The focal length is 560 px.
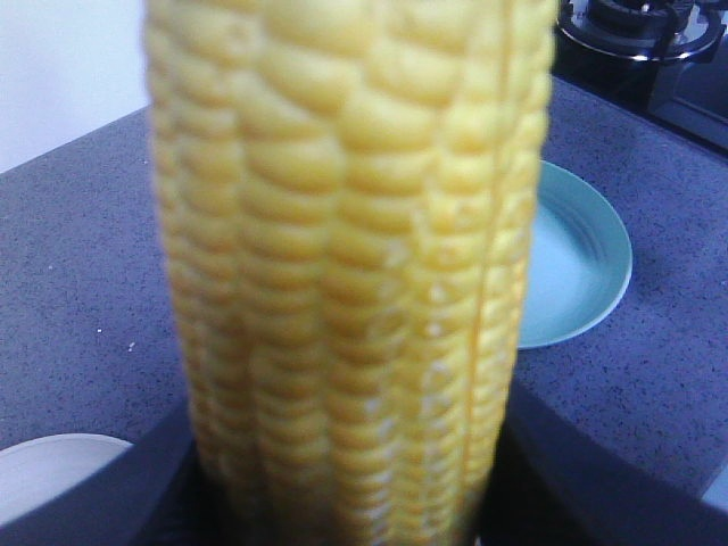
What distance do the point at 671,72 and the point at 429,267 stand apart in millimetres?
639

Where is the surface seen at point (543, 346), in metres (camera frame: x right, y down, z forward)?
(0.136, 0.068, 0.394)

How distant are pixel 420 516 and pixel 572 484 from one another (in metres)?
0.023

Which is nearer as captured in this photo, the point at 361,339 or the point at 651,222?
the point at 361,339

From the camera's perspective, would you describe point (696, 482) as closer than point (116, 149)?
Yes

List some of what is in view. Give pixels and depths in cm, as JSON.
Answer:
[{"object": "black gas hob", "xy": [644, 40], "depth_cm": 58.3}, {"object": "green plate", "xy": [581, 262], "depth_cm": 43.0}]

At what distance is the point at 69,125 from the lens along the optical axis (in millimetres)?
560

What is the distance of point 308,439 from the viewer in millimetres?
72

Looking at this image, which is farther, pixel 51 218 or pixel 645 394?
pixel 51 218

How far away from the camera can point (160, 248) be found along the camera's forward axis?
1.573ft

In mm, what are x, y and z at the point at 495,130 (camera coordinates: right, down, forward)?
(16, -13, 61)

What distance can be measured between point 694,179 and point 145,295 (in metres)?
0.483

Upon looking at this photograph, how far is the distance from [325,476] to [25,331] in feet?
1.442

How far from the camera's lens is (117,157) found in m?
0.560

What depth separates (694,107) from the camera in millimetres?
564

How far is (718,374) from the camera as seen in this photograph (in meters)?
0.378

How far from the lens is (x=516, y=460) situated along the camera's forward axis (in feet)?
0.253

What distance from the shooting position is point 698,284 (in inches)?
16.77
